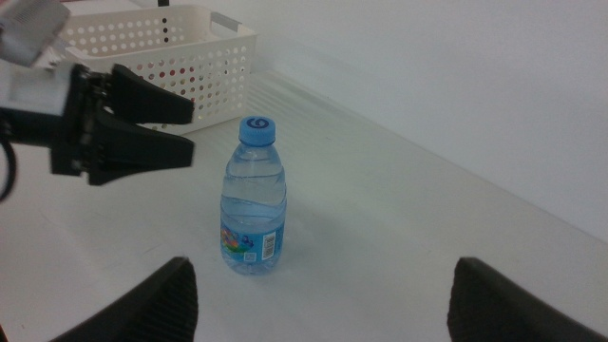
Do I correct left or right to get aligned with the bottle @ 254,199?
left
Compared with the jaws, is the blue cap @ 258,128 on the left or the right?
left
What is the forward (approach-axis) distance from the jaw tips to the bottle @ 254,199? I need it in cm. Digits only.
24.9
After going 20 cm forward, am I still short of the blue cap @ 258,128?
yes
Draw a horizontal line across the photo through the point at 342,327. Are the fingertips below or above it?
above
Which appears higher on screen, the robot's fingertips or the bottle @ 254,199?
the bottle @ 254,199
